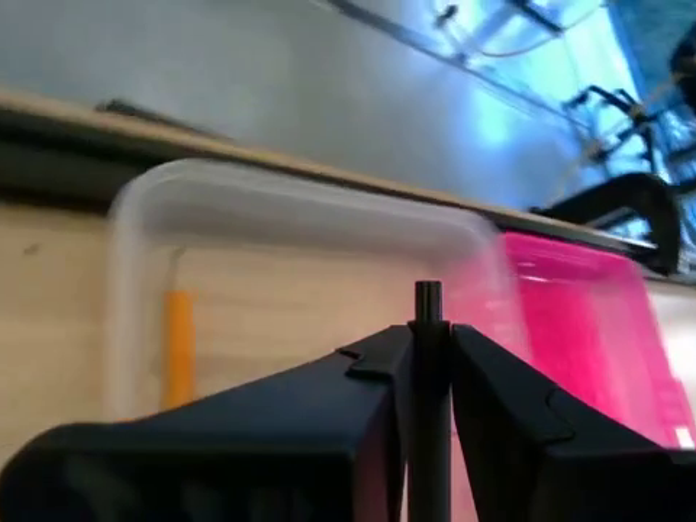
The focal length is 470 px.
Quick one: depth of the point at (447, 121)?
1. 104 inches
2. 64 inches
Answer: 2.
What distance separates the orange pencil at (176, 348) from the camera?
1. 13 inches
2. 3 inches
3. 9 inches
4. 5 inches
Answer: 4.
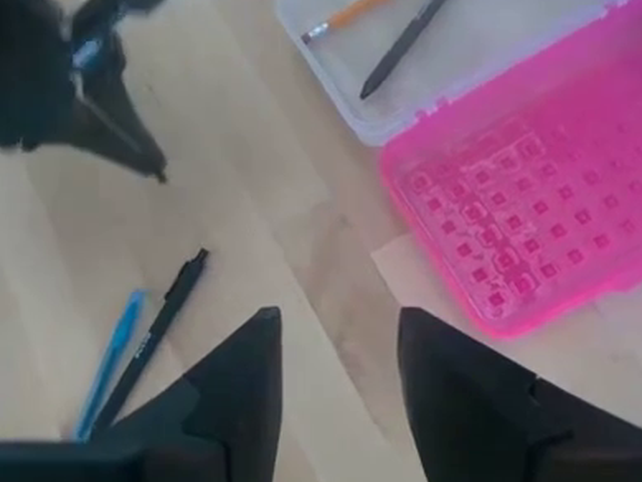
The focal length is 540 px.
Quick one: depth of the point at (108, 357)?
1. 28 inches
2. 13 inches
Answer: 2.
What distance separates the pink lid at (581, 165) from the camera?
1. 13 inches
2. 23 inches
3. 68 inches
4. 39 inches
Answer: 1.
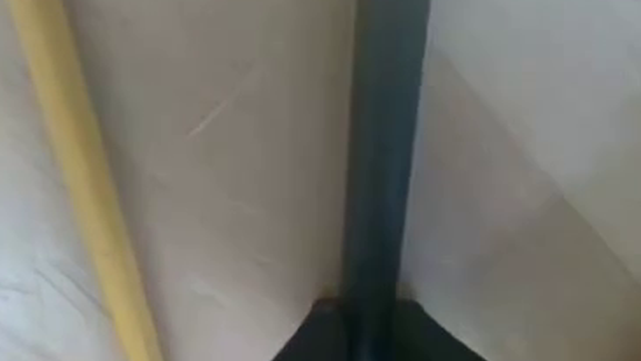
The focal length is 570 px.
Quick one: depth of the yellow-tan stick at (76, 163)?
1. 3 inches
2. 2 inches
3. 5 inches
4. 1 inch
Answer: 1.
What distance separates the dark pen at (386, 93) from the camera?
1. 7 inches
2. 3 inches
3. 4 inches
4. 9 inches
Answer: 2.
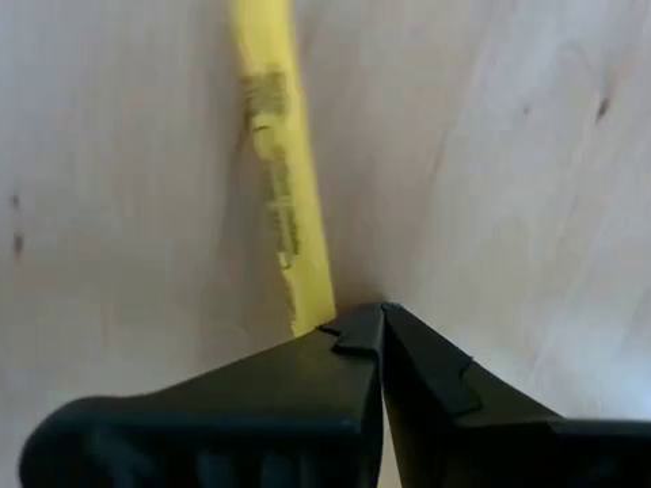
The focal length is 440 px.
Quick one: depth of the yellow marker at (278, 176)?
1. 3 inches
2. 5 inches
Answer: 1.
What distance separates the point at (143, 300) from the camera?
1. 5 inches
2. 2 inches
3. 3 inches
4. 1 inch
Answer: 3.
